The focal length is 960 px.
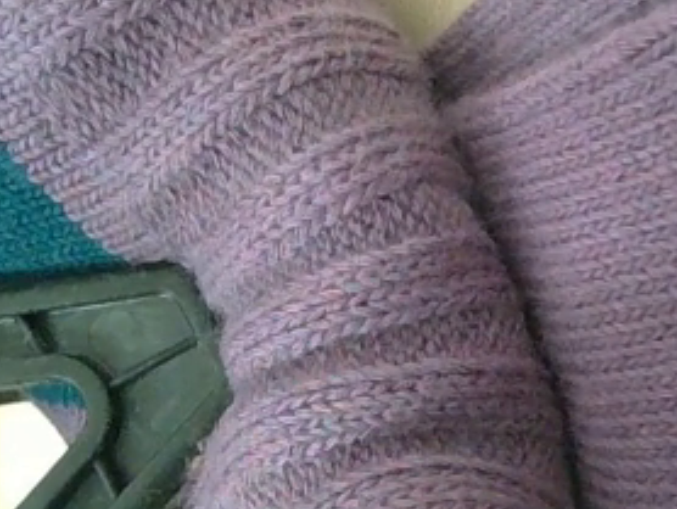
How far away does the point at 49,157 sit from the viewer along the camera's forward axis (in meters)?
0.088

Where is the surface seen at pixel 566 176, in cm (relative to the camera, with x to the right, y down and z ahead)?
(2.2, -0.8, 9.3)

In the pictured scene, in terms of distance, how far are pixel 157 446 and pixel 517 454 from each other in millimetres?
35

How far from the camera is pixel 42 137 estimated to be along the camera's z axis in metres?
0.086

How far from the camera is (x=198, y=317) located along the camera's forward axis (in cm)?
9.3

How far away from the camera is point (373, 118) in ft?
0.301

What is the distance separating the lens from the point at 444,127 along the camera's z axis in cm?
10.0

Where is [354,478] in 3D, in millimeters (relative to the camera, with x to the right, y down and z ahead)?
(1, 20, 84)

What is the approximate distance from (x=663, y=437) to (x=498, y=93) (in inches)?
1.49

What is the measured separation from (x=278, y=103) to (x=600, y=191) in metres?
0.031

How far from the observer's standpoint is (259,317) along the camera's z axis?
9.0cm

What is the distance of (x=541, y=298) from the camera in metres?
0.097

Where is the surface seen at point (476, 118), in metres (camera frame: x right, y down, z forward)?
(0.014, -0.014, 0.100)

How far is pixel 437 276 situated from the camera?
0.295 feet

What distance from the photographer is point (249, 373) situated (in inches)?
3.55

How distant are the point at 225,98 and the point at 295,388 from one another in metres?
0.027
